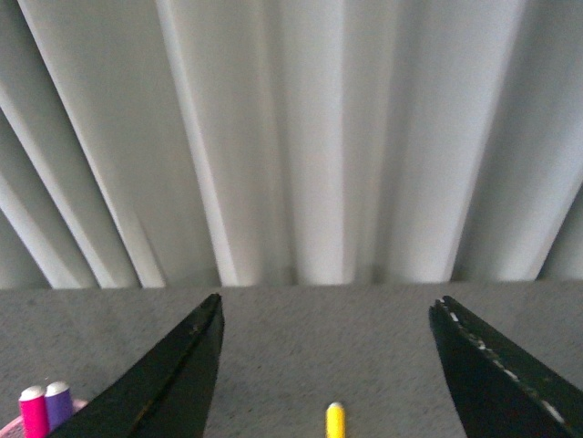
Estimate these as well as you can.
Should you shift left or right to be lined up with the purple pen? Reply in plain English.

The side of the gripper that the purple pen is on is the left.

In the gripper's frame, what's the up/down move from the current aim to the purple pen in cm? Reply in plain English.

In the gripper's frame, the purple pen sits relative to its pointing line, up or down, at 17.8 centimeters down.

